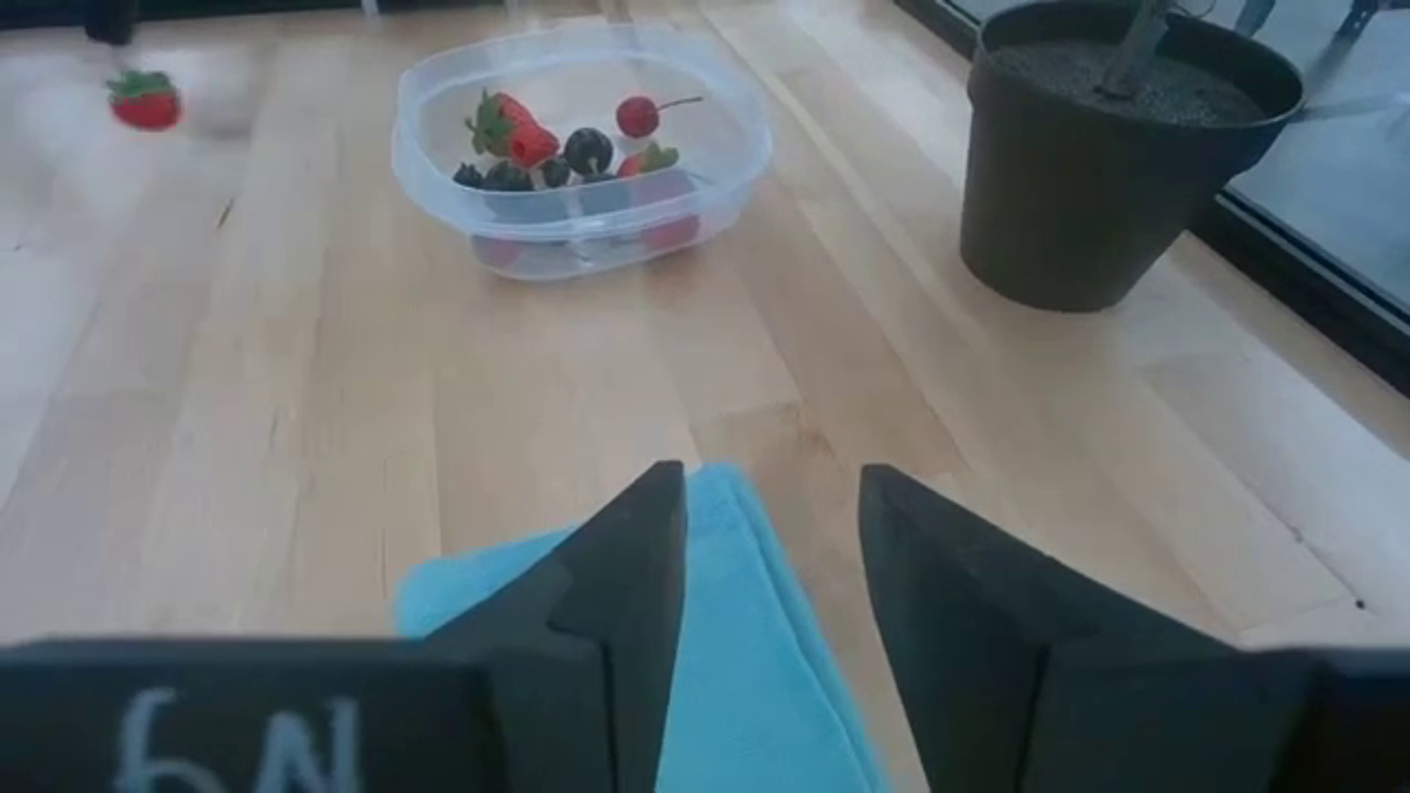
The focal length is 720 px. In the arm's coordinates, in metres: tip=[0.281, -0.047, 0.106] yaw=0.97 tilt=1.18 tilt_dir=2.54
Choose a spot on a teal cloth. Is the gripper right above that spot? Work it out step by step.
Teal cloth: at (765, 734)
Where the gripper would land: (747, 751)
Error right in the picture ≈ 0.004 m
Error up in the picture ≈ 0.004 m
Picture right, in the arm's axes = (cos(yaw), sin(yaw)) = (cos(0.97), sin(0.97)) = (0.565, 0.825)
Picture up, in the arm's axes = (-sin(yaw), cos(yaw)) = (-0.825, 0.565)
Move = error right × picture right + error up × picture up = 0.004 × (0.565, 0.825) + 0.004 × (-0.825, 0.565) = (-0.001, 0.006) m
Target = tip + move = (0.281, -0.047) + (-0.001, 0.006) = (0.280, -0.041) m
Length of the move = √((-0.001)² + 0.006²) = 0.006 m
Lined up (within 0.02 m)? 0.006 < 0.02, so yes
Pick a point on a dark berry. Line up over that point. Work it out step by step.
Dark berry: at (589, 144)
Where the gripper would land: (747, 751)
Error right in the picture ≈ -0.072 m
Error up in the picture ≈ 0.288 m
Picture right, in the arm's axes = (cos(yaw), sin(yaw)) = (cos(0.97), sin(0.97)) = (0.565, 0.825)
Picture up, in the arm's axes = (-sin(yaw), cos(yaw)) = (-0.825, 0.565)
Move = error right × picture right + error up × picture up = -0.072 × (0.565, 0.825) + 0.288 × (-0.825, 0.565) = (-0.278, 0.103) m
Target = tip + move = (0.281, -0.047) + (-0.278, 0.103) = (0.003, 0.056) m
Length of the move = √((-0.278)² + 0.103²) = 0.296 m
Lined up to begin with (within 0.02 m)? 0.296 ≥ 0.02, so no
